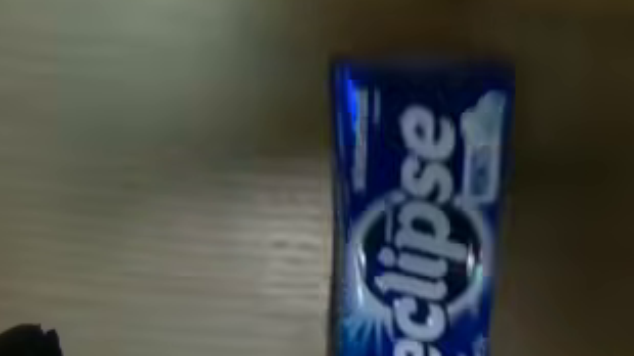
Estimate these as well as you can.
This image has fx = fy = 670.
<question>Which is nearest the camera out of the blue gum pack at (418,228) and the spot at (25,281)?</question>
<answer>The blue gum pack at (418,228) is nearer.</answer>
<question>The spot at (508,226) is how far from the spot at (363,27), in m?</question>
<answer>They're about 0.063 m apart.</answer>
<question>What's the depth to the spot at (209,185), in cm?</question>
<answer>Approximately 16.9 cm.</answer>
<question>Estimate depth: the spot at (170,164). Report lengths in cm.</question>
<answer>That's 16.8 cm.</answer>
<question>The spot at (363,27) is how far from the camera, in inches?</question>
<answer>6.2 in, roughly.</answer>
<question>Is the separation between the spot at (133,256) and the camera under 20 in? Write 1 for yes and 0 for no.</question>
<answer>1</answer>
